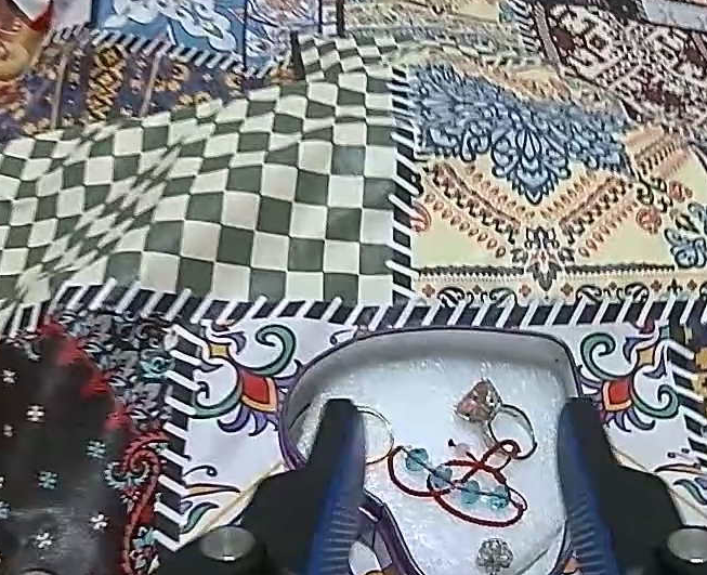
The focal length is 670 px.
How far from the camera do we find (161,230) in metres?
0.25

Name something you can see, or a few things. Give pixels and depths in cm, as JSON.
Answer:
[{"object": "purple heart-shaped box", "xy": [461, 556], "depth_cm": 18.2}, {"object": "patchwork quilt", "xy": [269, 203], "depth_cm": 27.2}]

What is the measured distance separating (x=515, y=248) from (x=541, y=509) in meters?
0.12

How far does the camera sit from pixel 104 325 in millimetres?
237

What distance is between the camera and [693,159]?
32.7 cm

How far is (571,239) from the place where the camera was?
0.27 m

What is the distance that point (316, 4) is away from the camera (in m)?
0.55

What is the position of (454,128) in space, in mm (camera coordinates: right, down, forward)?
(46, -74, 302)

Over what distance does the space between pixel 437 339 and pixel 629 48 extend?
18.73 inches

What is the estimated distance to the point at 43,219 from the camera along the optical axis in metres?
0.31

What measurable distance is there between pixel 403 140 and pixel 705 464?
18.9 centimetres

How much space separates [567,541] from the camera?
0.18 meters

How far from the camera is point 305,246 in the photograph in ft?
0.90

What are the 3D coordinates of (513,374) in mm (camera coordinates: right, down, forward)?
(54, 30, 219)

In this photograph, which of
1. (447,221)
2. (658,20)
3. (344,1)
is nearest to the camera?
(447,221)

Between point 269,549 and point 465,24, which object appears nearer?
point 269,549

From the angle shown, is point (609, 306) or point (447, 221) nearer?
point (609, 306)

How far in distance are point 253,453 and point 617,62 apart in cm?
50.4
